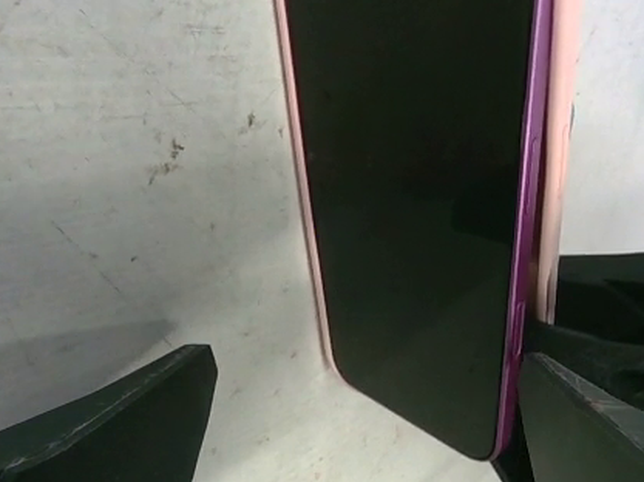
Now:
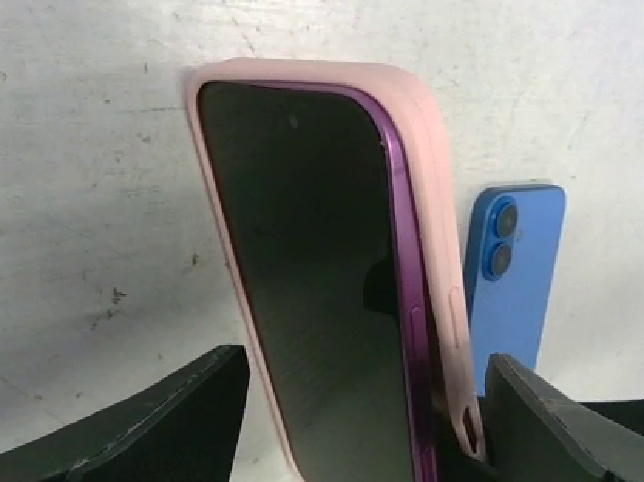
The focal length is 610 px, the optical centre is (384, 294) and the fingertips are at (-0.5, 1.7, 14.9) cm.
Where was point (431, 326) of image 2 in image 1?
[542, 167]
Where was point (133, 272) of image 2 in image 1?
[192, 124]
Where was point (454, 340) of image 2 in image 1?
[557, 190]
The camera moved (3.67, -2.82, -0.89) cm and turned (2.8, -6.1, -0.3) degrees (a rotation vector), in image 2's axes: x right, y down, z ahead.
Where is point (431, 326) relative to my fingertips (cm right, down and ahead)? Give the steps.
Match in image 1: (542, 167)
Lens distortion: small
Without the rotation = (542, 167) rotated by (-2.8, 6.1, 0.3) degrees = (612, 195)
Parallax in x = 612 − 431 = 181 px
Pixels from centre = 612 − 384 = 228 px
Depth = (focal length × move right − pixels from centre × move ahead) / parallax = (610 × 3.67 − 228 × (-0.89)) / 181 = (2238.7 − (-202.92)) / 181 = 2441.62 / 181 = 13.5 cm
Right of the camera = (x − centre x) × depth / focal length = (431 − 384) × 13.5 / 610 = 1.0 cm
Down from the camera = (y − centre y) × depth / focal length = (326 − 294) × 13.5 / 610 = 0.7 cm
From the fingertips = (right, down, depth) − fingertips = (1.0, 0.7, 13.5) − (-0.5, 1.7, 14.9) = (1.5, -1.0, -1.4) cm
Between the fingers? maybe
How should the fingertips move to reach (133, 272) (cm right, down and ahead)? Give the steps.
Match in image 1: (192, 124)
Lens distortion: small
Without the rotation = (192, 124) rotated by (-2.8, 6.1, 0.3) degrees = (264, 159)
Parallax in x = 264 − 133 = 131 px
Pixels from centre = 264 − 384 = -120 px
Depth = (focal length × move right − pixels from centre × move ahead) / parallax = (610 × 3.67 − (-120) × (-0.89)) / 131 = (2238.7 − 106.8) / 131 = 2131.9 / 131 = 16.3 cm
Right of the camera = (x − centre x) × depth / focal length = (133 − 384) × 16.3 / 610 = -6.7 cm
Down from the camera = (y − centre y) × depth / focal length = (272 − 294) × 16.3 / 610 = -0.6 cm
From the fingertips = (right, down, depth) − fingertips = (-6.7, -0.6, 16.3) − (-0.5, 1.7, 14.9) = (-6.2, -2.3, 1.4) cm
Between the fingers? no
